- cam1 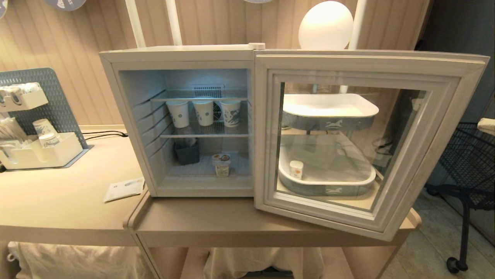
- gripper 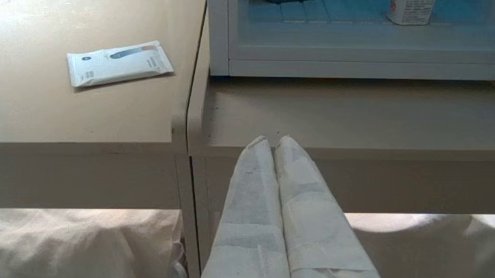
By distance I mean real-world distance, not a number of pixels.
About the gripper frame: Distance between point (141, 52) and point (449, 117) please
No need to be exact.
Around 38 cm
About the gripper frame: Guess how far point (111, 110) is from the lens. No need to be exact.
Around 49 cm
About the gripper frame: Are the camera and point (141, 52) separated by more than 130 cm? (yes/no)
No
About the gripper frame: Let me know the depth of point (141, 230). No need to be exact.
Around 72 cm
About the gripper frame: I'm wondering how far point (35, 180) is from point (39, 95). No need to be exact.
Around 10 cm
